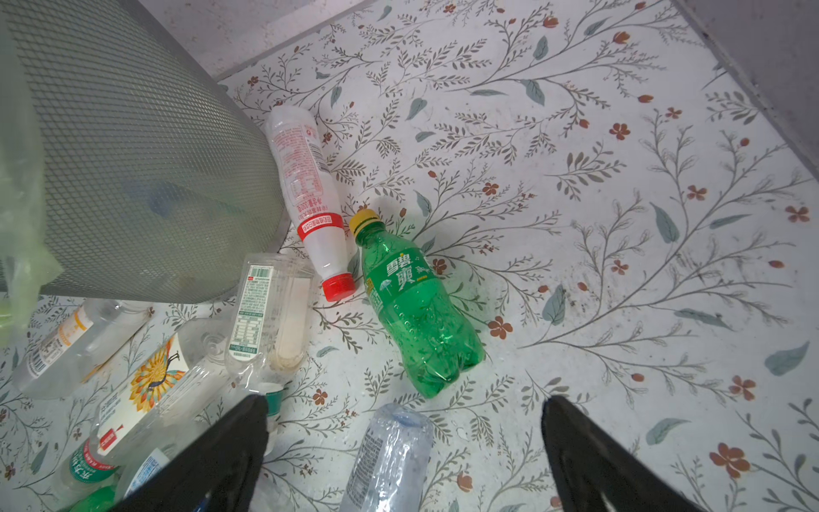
(1) Once the image is turned upside down by a half-turn rotation, is the green bottle at (x=433, y=335) on the left or right of the white bottle at (x=308, y=184)?
Solution: left
(2) Holding the white bottle at (x=308, y=184) still, which way must the gripper be shifted, left or right as the camera sees it, to end up at the white bottle at (x=308, y=184)?
Solution: left
(3) Scanning the photo from top to bottom, do you reach the green bottle at (x=433, y=335) before the white bottle at (x=308, y=184)?
Solution: no
